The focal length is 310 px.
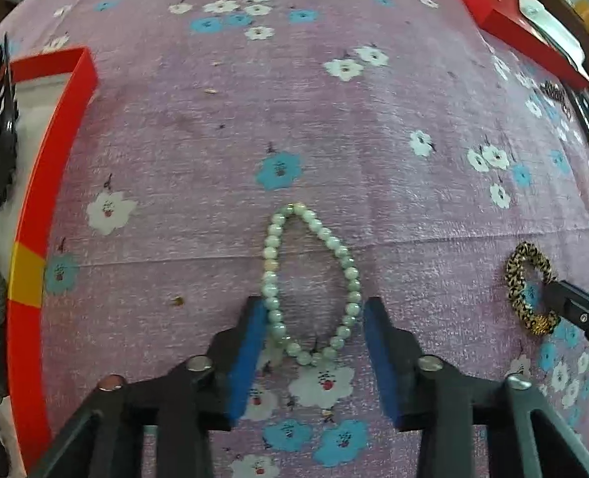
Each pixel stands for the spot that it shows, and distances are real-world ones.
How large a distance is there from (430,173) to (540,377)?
0.522 ft

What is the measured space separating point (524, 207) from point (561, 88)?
291 millimetres

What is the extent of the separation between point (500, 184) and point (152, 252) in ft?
0.719

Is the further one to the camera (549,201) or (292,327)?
(549,201)

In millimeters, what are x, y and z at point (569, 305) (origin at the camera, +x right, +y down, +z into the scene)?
(169, 44, 127)

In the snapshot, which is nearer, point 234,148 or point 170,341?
point 170,341

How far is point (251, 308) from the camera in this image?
113mm

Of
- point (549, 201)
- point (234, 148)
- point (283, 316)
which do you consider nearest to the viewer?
point (283, 316)

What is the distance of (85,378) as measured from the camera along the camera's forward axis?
0.344ft

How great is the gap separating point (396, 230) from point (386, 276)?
0.083 ft

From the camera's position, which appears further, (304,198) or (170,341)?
(304,198)

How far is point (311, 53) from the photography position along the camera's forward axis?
0.183 meters

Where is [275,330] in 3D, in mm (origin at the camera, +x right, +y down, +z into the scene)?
(-8, 39, 127)

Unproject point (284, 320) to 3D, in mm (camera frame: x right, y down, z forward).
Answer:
(-4, 35, 129)

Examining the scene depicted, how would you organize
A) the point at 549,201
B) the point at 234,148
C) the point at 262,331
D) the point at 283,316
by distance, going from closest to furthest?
1. the point at 262,331
2. the point at 283,316
3. the point at 234,148
4. the point at 549,201

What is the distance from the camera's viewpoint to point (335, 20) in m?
0.203

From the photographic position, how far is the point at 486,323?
143 millimetres

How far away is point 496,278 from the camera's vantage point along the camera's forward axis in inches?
6.01

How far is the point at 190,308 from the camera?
12.4 cm

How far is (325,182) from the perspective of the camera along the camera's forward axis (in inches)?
6.02

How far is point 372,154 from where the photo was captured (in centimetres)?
16.4

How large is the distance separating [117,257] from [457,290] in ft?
0.567
